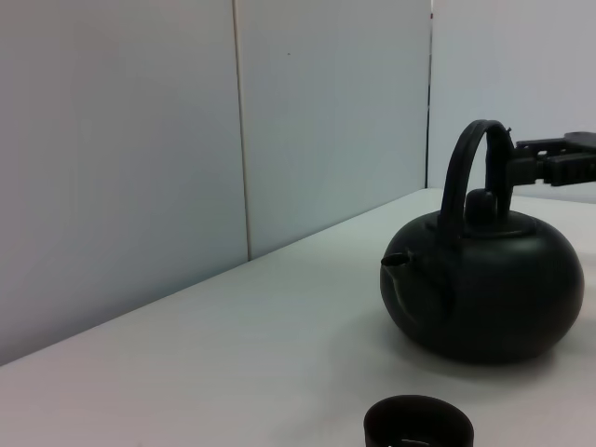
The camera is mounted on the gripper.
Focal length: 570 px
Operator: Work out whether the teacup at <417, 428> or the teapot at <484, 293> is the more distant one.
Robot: Comparing the teacup at <417, 428> with the teapot at <484, 293>, the object at greater depth is the teapot.
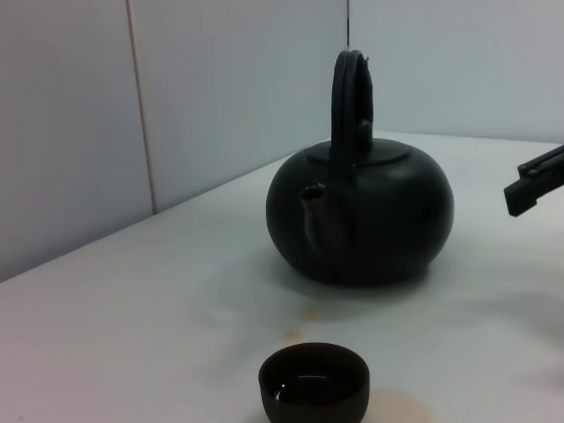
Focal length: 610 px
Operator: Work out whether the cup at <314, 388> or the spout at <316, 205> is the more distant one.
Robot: Comparing the cup at <314, 388> with the spout at <316, 205>, the object at greater depth is the spout.
